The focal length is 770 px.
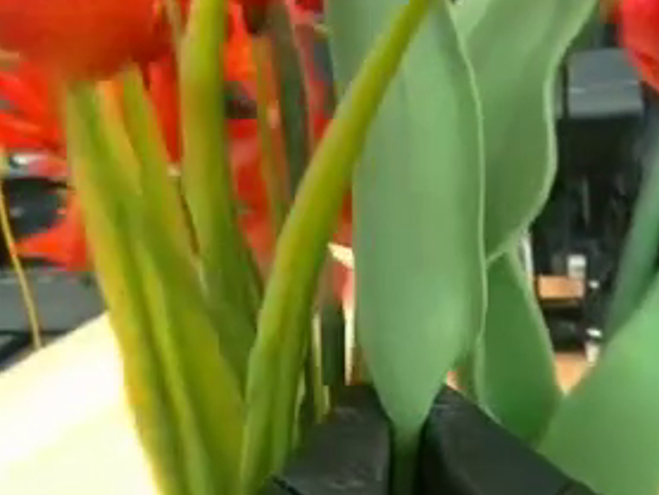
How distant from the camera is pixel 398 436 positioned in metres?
0.094

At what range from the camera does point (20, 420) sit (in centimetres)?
31.7

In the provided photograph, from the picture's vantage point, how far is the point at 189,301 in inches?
3.97

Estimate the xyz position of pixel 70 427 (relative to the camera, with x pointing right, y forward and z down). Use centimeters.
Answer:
(-10.5, 30.5, 7.3)

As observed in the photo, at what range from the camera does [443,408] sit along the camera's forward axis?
0.094 metres

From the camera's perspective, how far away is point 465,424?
89mm

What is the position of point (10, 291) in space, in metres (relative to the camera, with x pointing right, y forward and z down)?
(-1.532, 3.625, 0.212)

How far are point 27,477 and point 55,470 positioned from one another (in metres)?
0.010

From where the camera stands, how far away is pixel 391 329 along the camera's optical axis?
3.76 inches

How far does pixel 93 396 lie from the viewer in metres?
0.332

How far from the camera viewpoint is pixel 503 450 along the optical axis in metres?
0.081

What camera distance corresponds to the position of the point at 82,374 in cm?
35.3

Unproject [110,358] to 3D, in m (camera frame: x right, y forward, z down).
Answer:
(-0.107, 0.370, 0.054)
